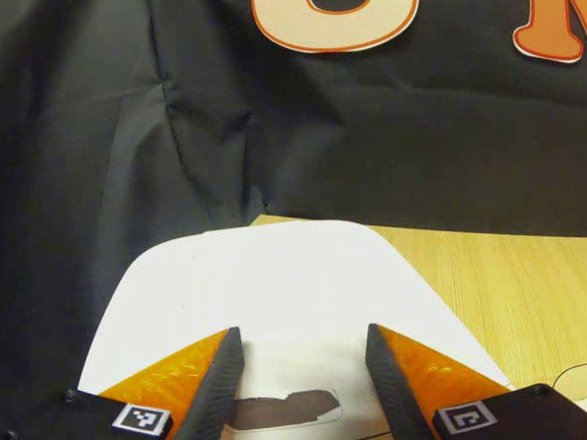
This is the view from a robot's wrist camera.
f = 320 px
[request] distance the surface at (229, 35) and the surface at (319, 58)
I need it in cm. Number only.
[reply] 21.9
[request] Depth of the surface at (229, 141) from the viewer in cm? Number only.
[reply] 68.2
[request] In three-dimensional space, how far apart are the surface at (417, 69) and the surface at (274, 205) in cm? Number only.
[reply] 47.1
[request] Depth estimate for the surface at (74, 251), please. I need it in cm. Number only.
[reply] 53.3
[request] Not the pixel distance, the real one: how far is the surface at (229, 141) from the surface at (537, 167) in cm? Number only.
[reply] 62.9
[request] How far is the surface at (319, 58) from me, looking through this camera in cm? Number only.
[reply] 45.1
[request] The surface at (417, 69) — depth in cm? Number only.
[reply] 39.6
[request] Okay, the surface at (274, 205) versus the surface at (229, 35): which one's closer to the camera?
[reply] surface at (229, 35)
